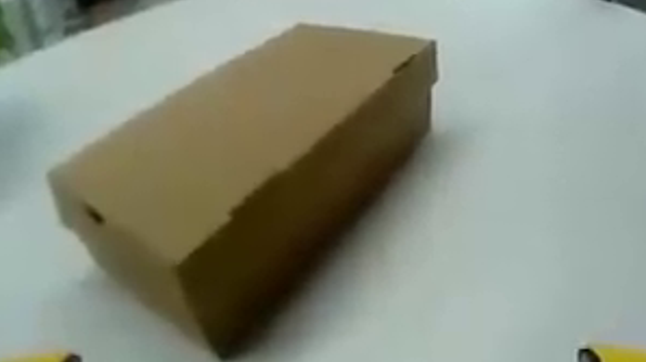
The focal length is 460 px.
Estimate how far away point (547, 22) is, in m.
0.681
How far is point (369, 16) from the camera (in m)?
0.767
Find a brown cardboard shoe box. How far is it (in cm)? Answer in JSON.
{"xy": [215, 196], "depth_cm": 24.0}
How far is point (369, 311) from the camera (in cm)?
27.5
